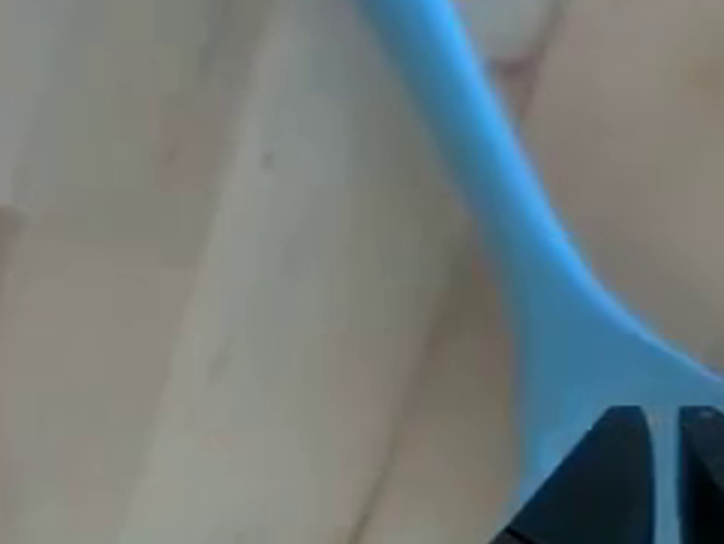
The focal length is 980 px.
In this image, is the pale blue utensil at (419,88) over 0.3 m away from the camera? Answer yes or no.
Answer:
No
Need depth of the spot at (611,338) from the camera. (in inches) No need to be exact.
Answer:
About 7 in
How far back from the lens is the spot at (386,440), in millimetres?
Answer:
About 179 mm
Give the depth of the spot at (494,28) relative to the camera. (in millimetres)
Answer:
About 169 mm
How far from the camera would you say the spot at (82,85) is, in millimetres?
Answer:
About 181 mm
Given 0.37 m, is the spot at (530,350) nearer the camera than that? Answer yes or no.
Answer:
Yes
